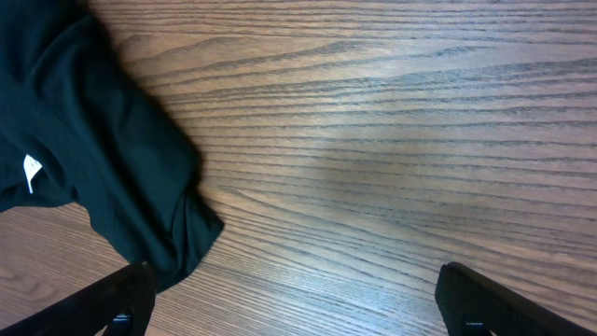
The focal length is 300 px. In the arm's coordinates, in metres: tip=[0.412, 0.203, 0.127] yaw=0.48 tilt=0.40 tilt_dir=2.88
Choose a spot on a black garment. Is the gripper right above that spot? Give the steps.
Black garment: at (81, 121)
Where the gripper would land: (350, 186)
Gap right in the image ≈ -0.200 m
Gap up in the image ≈ 0.044 m
Image right, in the arm's axes = (cos(yaw), sin(yaw)) = (cos(0.48), sin(0.48)) = (0.887, 0.462)
Image up, in the arm's axes = (-sin(yaw), cos(yaw)) = (-0.462, 0.887)
Move = gap right × image right + gap up × image up = -0.200 × (0.887, 0.462) + 0.044 × (-0.462, 0.887) = (-0.198, -0.053) m
New position = tip + move = (0.412, 0.203) + (-0.198, -0.053) = (0.214, 0.150) m
Length of the move = √((-0.198)² + (-0.053)²) = 0.205 m
Lined up (within 0.02 m)? 0.205 ≥ 0.02, so no
